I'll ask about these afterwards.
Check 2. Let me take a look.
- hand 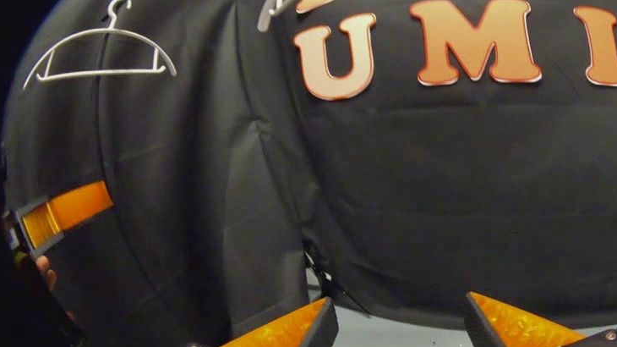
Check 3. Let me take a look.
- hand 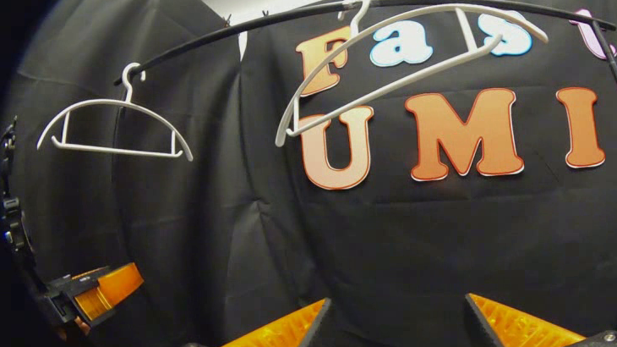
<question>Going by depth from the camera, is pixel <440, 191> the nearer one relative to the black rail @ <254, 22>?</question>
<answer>No</answer>
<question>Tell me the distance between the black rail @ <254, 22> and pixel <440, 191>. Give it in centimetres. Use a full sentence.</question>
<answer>Measured point to point, the black rail @ <254, 22> and pixel <440, 191> are 79.2 centimetres apart.</answer>
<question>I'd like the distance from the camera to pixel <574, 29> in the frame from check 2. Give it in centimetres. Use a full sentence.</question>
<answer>Pixel <574, 29> in the frame from check 2 has a depth from the camera of 39.4 centimetres.</answer>
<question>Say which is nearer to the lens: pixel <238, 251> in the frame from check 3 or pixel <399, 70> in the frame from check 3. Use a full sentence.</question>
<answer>Between pixel <238, 251> in the frame from check 3 and pixel <399, 70> in the frame from check 3, the one more in the foreground is pixel <399, 70> in the frame from check 3.</answer>
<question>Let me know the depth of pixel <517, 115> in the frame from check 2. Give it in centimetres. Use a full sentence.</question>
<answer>In camera coordinates, pixel <517, 115> in the frame from check 2 has a depth of 60.2 centimetres.</answer>
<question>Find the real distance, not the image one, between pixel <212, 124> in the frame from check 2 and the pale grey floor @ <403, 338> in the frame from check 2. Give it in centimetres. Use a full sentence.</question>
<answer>The segment joining pixel <212, 124> in the frame from check 2 and the pale grey floor @ <403, 338> in the frame from check 2 has a length of 132.9 centimetres.</answer>
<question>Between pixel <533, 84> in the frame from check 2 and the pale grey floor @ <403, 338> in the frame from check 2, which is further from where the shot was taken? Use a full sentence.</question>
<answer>Of the pale grey floor @ <403, 338> in the frame from check 2 and pixel <533, 84> in the frame from check 2, the one farther from the camera is the pale grey floor @ <403, 338> in the frame from check 2.</answer>
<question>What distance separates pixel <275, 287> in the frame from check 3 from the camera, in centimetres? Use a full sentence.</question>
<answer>Measured from the camera, pixel <275, 287> in the frame from check 3 is 114.9 centimetres away.</answer>
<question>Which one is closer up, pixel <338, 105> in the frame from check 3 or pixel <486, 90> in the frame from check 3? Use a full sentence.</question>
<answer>Of pixel <338, 105> in the frame from check 3 and pixel <486, 90> in the frame from check 3, the lower depth value goes to pixel <486, 90> in the frame from check 3.</answer>
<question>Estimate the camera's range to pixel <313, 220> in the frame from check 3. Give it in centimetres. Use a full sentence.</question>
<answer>The depth of pixel <313, 220> in the frame from check 3 is 111.0 centimetres.</answer>
